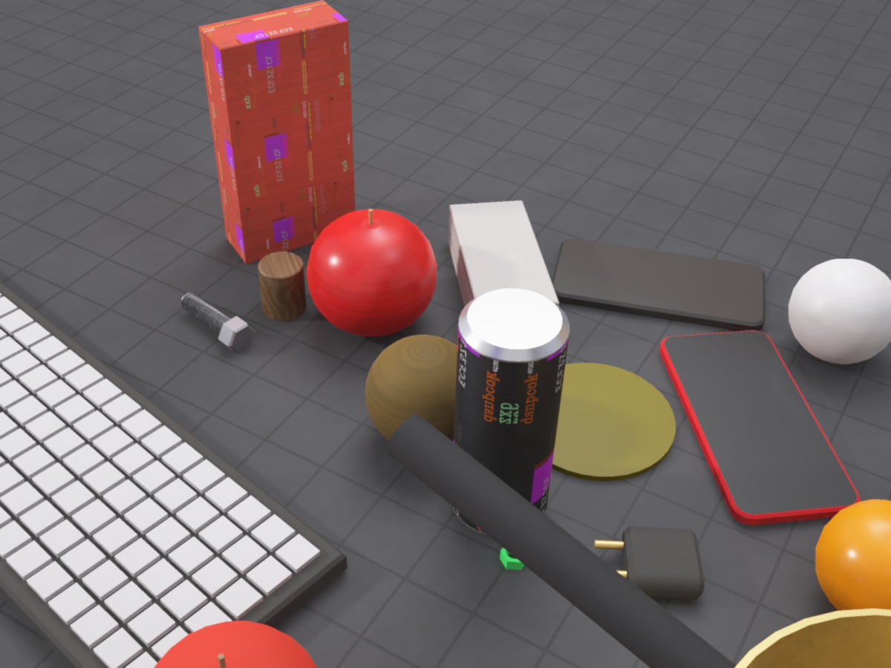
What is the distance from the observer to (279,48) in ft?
2.19

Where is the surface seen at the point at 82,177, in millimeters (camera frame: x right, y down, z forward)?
(-285, -123, 834)

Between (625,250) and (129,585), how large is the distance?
415 millimetres

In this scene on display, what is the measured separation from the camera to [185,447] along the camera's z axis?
0.59m

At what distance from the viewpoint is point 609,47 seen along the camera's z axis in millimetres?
1033

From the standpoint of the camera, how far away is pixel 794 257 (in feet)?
2.54

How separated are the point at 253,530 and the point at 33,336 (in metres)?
0.22

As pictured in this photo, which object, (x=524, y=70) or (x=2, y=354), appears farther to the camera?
(x=524, y=70)

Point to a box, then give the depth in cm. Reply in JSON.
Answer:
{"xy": [281, 125], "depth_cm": 70.1}

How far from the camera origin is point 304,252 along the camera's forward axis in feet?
2.51

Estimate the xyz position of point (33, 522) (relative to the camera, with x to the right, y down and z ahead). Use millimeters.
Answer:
(-214, 98, 552)

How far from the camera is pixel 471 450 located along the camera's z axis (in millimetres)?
536

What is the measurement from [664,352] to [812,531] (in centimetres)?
15.2

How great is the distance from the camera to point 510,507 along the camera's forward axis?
1.447 ft

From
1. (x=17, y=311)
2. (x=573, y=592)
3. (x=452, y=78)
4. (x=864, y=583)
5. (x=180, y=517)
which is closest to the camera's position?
(x=573, y=592)

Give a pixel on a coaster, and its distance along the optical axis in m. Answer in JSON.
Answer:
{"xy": [610, 424], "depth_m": 0.635}

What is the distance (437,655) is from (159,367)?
0.27 m

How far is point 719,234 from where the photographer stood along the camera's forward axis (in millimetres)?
796

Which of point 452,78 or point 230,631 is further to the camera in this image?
point 452,78
